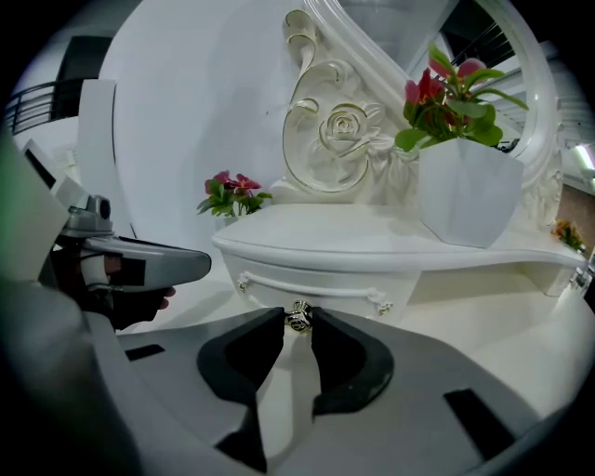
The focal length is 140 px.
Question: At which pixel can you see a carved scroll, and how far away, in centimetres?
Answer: column 339, row 130, 13.3cm

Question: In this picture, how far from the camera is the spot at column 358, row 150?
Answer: 14.0cm

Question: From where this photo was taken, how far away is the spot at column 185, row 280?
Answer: 9.2cm

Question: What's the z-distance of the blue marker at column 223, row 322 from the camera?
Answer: not found

